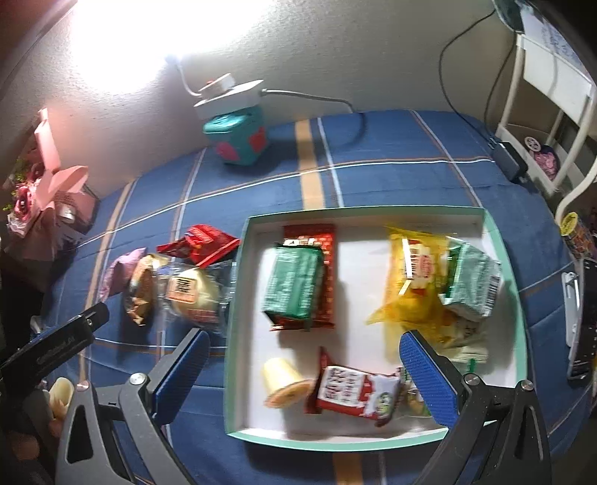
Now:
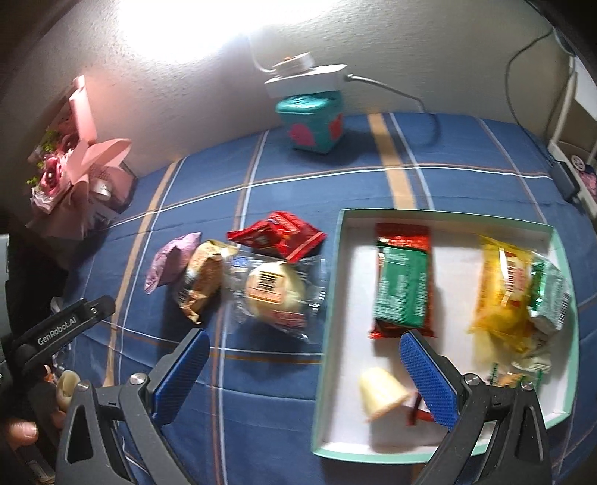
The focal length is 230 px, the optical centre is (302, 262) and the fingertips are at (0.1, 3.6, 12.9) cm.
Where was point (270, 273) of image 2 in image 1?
[185, 278]
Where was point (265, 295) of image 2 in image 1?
[181, 296]
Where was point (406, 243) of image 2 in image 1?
[307, 242]
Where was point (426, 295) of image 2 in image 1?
[316, 289]
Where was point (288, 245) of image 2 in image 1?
[199, 253]
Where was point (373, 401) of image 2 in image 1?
[268, 387]
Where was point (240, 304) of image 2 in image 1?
[166, 306]
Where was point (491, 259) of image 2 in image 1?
[395, 249]
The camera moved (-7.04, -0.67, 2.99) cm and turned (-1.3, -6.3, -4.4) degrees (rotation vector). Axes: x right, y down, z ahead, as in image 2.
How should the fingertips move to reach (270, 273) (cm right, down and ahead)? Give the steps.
Same point in image 1: (185, 278)
Lens distortion: too large to triangulate
Depth by eye ≈ 19.9 cm
Right of the camera = (x - centre x) × depth / focal length = (270 - 302) × 19.9 / 230 = -2.8 cm
Down from the camera = (y - centre y) × depth / focal length = (273 - 262) × 19.9 / 230 = 1.0 cm
From the fingertips = (right, down, depth) - fingertips = (-2.8, 1.0, 19.9) - (0.1, 3.6, 12.9) = (-2.9, -2.6, 7.0) cm
Between the fingers? no
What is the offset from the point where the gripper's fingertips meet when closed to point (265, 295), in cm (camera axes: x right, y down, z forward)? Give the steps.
Same point in image 1: (181, 296)
Lens distortion: too large to triangulate
Depth by eye ≈ 19.4 cm
Right of the camera = (x - centre x) × depth / focal length = (265 - 302) × 19.4 / 230 = -3.1 cm
Down from the camera = (y - centre y) × depth / focal length = (295 - 262) × 19.4 / 230 = 2.8 cm
From the fingertips = (right, down, depth) - fingertips = (-3.1, 2.8, 19.4) - (0.1, 3.6, 12.9) = (-3.2, -0.8, 6.5) cm
Between the fingers? no
